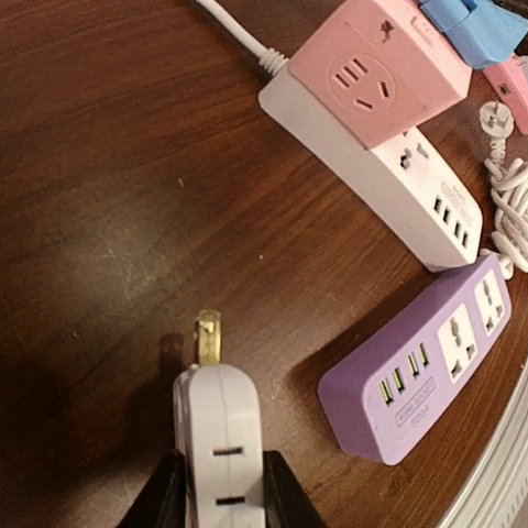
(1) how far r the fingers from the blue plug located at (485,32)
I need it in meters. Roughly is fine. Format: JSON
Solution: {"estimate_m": 0.19}
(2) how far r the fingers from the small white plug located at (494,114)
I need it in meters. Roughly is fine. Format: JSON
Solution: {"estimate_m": 0.34}
